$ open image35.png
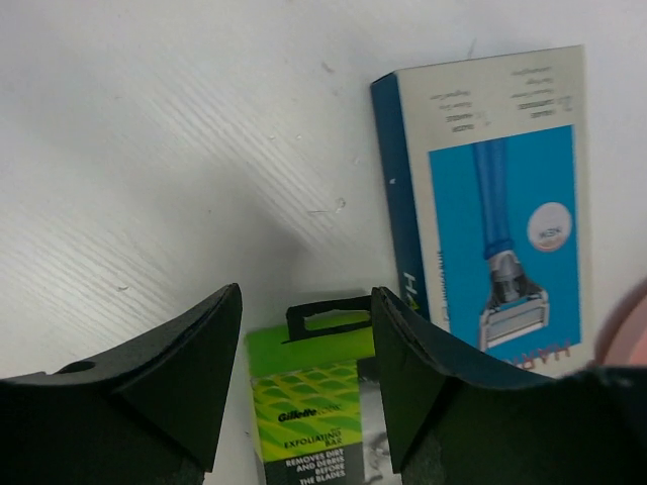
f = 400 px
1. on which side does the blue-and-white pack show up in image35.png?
Right
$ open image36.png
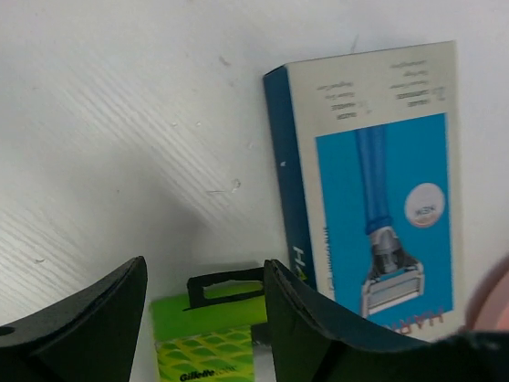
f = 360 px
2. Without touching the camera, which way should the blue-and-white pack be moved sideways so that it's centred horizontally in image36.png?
Left
